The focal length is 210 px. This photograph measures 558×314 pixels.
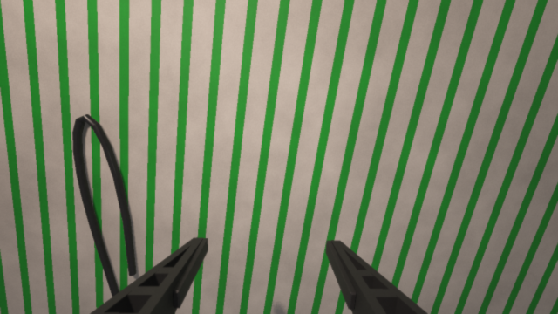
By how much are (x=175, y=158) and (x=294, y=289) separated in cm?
16.1

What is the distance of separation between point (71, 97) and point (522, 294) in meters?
0.433

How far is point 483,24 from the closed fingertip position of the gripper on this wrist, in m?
0.216

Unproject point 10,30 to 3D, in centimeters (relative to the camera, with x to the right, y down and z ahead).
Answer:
(-19.8, -9.4, 15.4)

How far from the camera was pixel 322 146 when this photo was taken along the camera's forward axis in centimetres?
17.1

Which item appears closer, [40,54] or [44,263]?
[40,54]

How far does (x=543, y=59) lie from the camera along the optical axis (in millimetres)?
158

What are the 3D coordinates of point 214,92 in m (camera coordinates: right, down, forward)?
(-0.050, -0.050, 0.163)

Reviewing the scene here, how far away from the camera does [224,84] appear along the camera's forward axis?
16.1 centimetres

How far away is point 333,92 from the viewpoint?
16.2cm

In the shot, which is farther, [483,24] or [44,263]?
[44,263]

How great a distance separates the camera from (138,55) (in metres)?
0.157

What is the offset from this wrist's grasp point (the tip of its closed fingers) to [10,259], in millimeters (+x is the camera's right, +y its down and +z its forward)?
(-240, 48, 83)

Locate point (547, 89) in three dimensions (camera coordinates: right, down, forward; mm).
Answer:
(208, -52, 162)

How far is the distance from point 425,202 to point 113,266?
285mm

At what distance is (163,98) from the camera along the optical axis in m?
0.163

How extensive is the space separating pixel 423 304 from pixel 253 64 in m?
0.268

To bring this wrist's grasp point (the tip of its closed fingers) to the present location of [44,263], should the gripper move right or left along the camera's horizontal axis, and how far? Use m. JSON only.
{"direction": "left", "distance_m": 0.210}

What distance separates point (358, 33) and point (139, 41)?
0.163 m

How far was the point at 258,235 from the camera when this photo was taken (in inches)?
7.34

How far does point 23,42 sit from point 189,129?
0.135 meters

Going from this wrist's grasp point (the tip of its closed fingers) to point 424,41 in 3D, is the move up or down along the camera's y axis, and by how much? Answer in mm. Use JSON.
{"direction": "up", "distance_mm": 132}

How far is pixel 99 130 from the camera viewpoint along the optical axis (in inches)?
6.45

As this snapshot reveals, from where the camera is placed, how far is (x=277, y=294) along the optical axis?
19.8cm
